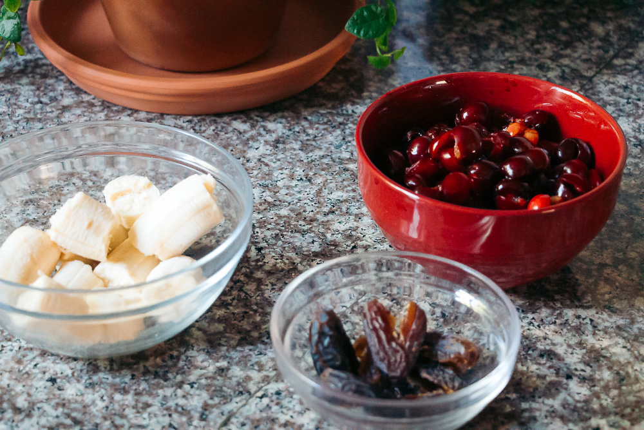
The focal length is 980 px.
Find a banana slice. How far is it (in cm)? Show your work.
Position in the image: (177, 218)
Endpoints: (139, 250), (214, 185)
Size in pixels = sqrt((214 - 139)^2 + (250 - 185)^2) = 99 px
Real size: about 5.2 cm
Distance = focal length * real size / size in pixels = 980 * 5.2 / 99 = 51.5 cm
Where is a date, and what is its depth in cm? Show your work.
Position in the image: (331, 344)
Endpoints: (317, 314), (342, 371)
Size in pixels = sqrt((342 - 317)^2 + (371 - 314)^2) = 62 px
Real size: about 3.0 cm
Distance = focal length * real size / size in pixels = 980 * 3.0 / 62 = 47.4 cm
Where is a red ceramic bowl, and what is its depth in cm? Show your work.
Position in the image: (489, 229)
Endpoints: (357, 151), (614, 202)
Size in pixels = sqrt((614 - 357)^2 + (202 - 151)^2) = 262 px
Real size: about 13.9 cm
Distance = focal length * real size / size in pixels = 980 * 13.9 / 262 = 52.0 cm
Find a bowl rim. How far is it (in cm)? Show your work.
Position in the image: (479, 211)
Endpoints: (355, 137), (626, 155)
Size in pixels = sqrt((626 - 355)^2 + (155 - 137)^2) = 272 px
Real size: about 14.5 cm
Distance = focal length * real size / size in pixels = 980 * 14.5 / 272 = 52.2 cm
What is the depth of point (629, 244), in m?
0.583
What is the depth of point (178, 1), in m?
0.638
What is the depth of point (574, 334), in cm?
52.4
